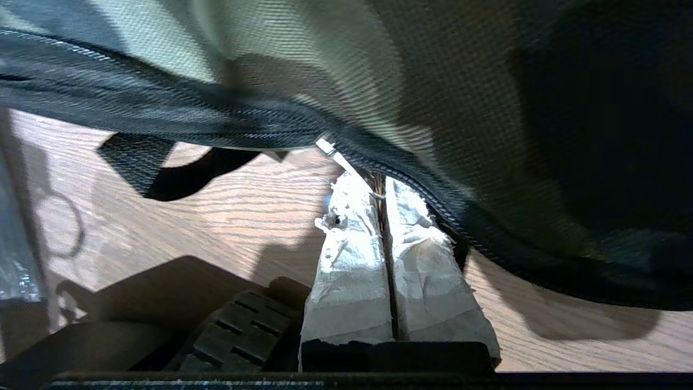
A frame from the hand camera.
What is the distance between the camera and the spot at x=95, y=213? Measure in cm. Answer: 39.0 centimetres
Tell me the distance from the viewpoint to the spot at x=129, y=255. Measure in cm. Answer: 39.9 centimetres
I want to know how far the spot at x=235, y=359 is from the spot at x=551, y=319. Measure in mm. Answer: 248 millimetres
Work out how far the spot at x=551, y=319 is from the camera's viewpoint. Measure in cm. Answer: 28.0 centimetres
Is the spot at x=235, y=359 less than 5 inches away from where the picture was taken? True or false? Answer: false
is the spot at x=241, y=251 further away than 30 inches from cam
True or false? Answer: false
